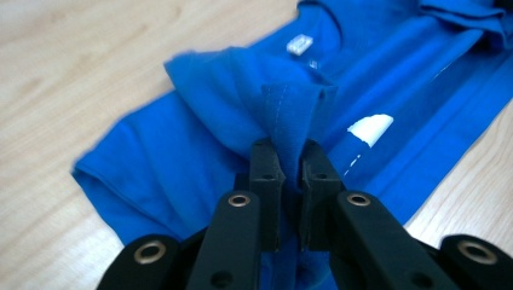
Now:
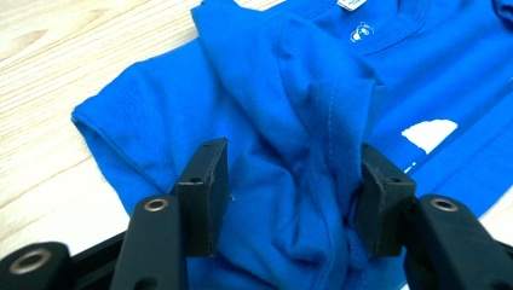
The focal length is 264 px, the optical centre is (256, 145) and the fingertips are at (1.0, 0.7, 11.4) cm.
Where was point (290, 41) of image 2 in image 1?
[244, 63]
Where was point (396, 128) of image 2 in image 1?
[343, 126]
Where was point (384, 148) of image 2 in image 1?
[333, 144]
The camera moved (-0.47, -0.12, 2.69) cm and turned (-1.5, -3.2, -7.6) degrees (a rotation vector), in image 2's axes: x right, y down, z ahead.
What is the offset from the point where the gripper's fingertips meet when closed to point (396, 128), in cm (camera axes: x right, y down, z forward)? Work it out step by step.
Same point in image 1: (343, 126)
Lens distortion: small
Without the rotation = (343, 126) rotated by (1.5, 3.2, 7.6) degrees = (362, 132)
Parallax in x = 362 - 396 = -34 px
Pixels from centre = 362 - 256 = 106 px
Depth = (focal length * move right - pixels from centre * move ahead) / parallax = (264 * (-0.47) - 106 * 2.69) / (-34) = (-124.08 - 285.14) / (-34) = -409.22 / (-34) = 12.0 cm
Right of the camera = (x - centre x) * depth / focal length = (396 - 256) * 12.0 / 264 = 6.4 cm
Down from the camera = (y - centre y) * depth / focal length = (128 - 145) * 12.0 / 264 = -0.8 cm
Offset = (right, down, depth) - fingertips = (6.4, -0.8, 12.0) - (1.0, 0.7, 11.4) = (5.4, -1.5, 0.6) cm
Between the fingers? no
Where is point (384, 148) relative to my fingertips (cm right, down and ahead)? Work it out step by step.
Same point in image 1: (333, 144)
Lens distortion: small
Without the rotation = (333, 144) rotated by (1.5, 3.2, 7.6) degrees = (349, 148)
Parallax in x = 349 - 384 = -35 px
Pixels from centre = 349 - 256 = 93 px
Depth = (focal length * move right - pixels from centre * move ahead) / parallax = (264 * (-0.47) - 93 * 2.69) / (-35) = (-124.08 - 250.17) / (-35) = -374.25 / (-35) = 10.7 cm
Right of the camera = (x - centre x) * depth / focal length = (384 - 256) * 10.7 / 264 = 5.2 cm
Down from the camera = (y - centre y) * depth / focal length = (148 - 145) * 10.7 / 264 = 0.1 cm
Offset = (right, down, depth) - fingertips = (5.2, 0.1, 10.7) - (1.0, 0.7, 11.4) = (4.2, -0.6, -0.7) cm
Between the fingers? maybe
